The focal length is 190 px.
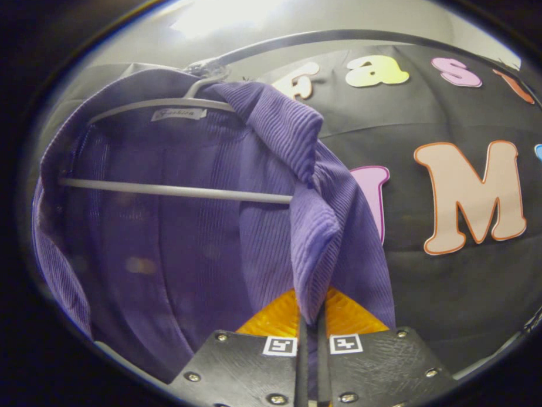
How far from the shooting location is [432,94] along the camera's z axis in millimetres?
308

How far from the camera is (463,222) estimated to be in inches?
9.61

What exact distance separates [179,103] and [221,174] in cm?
9.5

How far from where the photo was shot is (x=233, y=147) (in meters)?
0.164

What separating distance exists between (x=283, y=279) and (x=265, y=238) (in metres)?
0.038

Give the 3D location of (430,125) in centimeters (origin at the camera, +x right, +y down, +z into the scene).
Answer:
(39.5, -23.8, 31.1)

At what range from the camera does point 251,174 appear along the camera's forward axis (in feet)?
0.510

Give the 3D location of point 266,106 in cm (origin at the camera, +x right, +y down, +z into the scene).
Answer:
(-0.7, -8.2, 12.5)

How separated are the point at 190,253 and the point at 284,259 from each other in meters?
0.078

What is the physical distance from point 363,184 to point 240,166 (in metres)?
0.350

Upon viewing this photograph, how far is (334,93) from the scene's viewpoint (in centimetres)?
52.1

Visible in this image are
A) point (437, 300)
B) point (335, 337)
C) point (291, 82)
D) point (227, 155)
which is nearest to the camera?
point (335, 337)

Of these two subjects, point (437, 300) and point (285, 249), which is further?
point (437, 300)

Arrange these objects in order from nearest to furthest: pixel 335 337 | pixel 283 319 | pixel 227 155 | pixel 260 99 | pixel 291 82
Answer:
1. pixel 335 337
2. pixel 283 319
3. pixel 260 99
4. pixel 227 155
5. pixel 291 82

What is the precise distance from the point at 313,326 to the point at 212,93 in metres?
0.231

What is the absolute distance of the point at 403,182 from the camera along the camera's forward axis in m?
0.350

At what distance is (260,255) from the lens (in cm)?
13.9

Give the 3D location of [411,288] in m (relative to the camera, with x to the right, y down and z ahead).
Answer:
(0.312, 0.227, 0.300)

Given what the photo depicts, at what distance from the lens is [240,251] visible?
0.492 ft

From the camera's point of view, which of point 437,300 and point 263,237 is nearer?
point 263,237

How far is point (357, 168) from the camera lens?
1.407 feet

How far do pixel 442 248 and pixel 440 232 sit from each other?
4.2 cm

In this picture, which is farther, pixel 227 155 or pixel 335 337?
pixel 227 155
